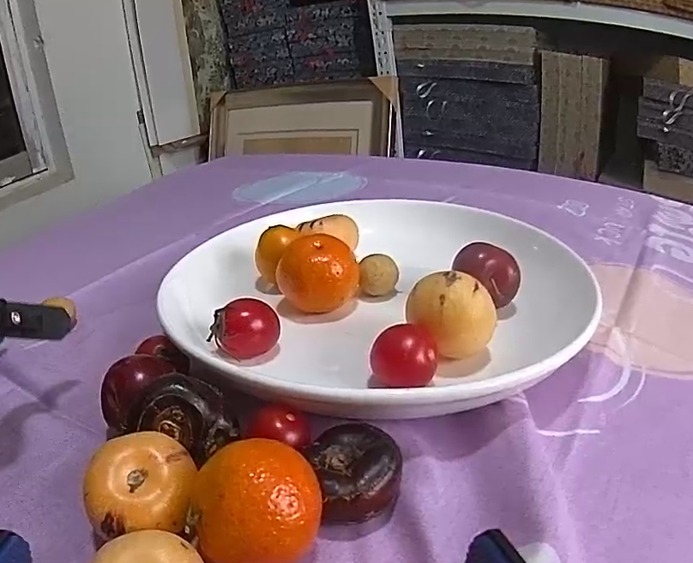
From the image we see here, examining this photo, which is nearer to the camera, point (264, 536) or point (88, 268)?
point (264, 536)

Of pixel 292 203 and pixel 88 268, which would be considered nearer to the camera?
pixel 88 268

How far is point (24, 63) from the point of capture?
126.7 cm

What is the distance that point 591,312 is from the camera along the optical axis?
0.833ft

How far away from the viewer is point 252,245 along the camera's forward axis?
1.278ft

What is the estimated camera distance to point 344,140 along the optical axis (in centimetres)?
148.2

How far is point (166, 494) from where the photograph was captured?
0.164 metres

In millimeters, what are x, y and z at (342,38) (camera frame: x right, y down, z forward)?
(18, -758, 1521)

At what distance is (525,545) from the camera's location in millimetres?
155

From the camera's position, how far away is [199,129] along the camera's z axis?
1.745 metres

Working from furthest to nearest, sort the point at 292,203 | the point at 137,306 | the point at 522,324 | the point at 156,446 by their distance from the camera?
the point at 292,203, the point at 137,306, the point at 522,324, the point at 156,446

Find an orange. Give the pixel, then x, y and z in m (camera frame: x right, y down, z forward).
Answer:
(258, 503), at (-0.026, 0.068, 0.150)

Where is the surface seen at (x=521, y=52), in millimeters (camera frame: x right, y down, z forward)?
(473, -612, 1245)

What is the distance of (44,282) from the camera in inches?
17.22

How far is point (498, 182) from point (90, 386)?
0.516 meters

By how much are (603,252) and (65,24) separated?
153.4 centimetres

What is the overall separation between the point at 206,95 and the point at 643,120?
1.371 meters

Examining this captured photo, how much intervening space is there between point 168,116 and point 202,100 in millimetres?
149

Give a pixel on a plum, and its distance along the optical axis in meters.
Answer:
(130,386), 0.215 meters

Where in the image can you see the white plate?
[553,338]
